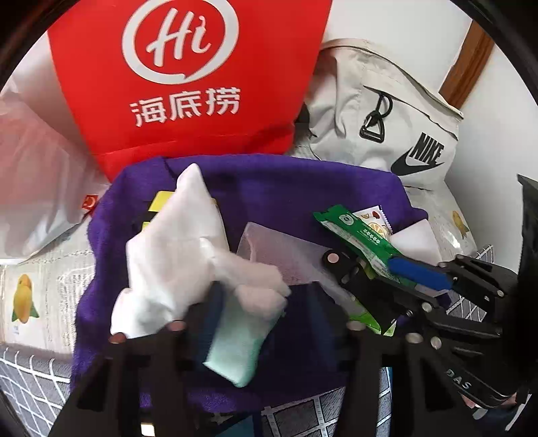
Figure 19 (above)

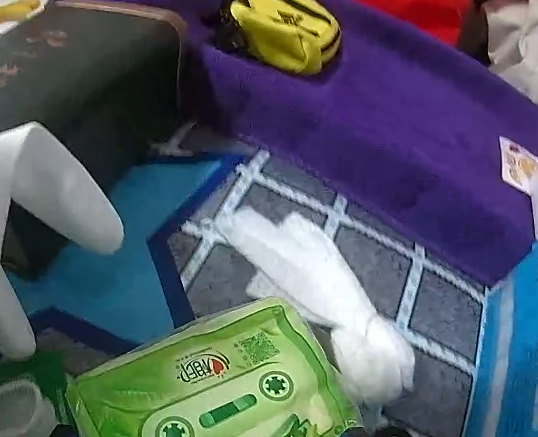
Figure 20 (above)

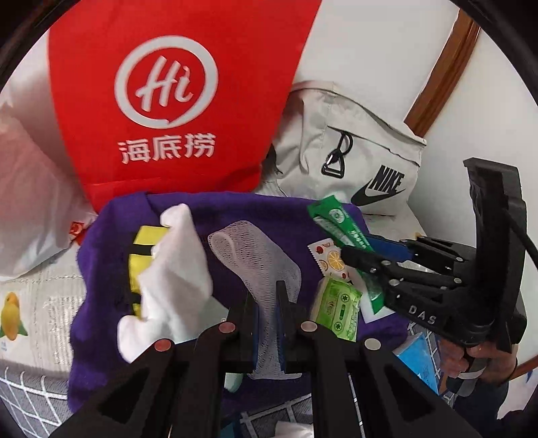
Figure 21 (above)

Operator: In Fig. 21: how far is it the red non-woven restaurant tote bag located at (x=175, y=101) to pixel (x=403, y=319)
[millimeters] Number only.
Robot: 333
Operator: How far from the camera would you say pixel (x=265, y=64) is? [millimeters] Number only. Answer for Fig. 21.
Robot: 129
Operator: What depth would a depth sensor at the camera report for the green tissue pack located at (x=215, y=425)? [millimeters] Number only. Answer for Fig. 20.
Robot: 97
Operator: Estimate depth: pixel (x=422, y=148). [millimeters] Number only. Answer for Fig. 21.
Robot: 313
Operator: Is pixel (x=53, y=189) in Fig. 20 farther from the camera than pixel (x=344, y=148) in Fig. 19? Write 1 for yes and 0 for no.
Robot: 0
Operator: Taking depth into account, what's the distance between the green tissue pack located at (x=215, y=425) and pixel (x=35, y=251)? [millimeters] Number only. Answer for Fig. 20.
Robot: 89
